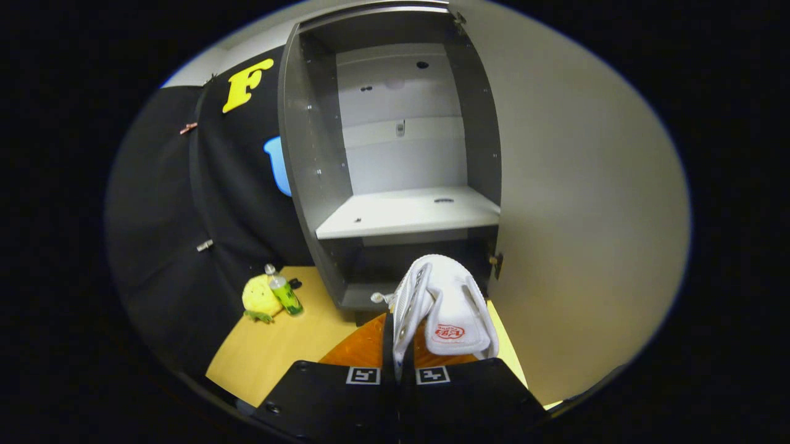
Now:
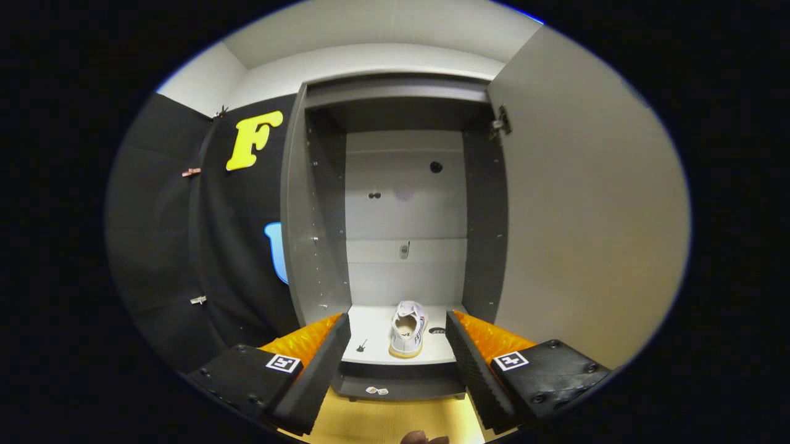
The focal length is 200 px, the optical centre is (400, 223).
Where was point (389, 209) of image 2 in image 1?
[382, 97]
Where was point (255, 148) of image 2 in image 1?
[249, 88]
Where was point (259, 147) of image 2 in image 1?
[253, 86]
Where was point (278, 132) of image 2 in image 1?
[270, 71]
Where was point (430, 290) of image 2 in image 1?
[432, 165]
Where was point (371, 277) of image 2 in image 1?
[371, 162]
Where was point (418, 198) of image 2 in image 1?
[409, 86]
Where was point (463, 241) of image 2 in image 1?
[458, 119]
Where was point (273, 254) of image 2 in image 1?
[274, 168]
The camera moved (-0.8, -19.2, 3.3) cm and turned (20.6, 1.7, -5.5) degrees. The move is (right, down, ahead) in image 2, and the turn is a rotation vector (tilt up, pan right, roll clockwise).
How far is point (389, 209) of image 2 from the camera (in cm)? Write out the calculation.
In image 1: (382, 97)
Lens distortion: too large to triangulate
Estimated depth ≈ 55.4 cm
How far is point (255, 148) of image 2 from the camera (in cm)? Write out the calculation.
In image 1: (249, 88)
Lens distortion: too large to triangulate
Estimated depth ≈ 60.8 cm
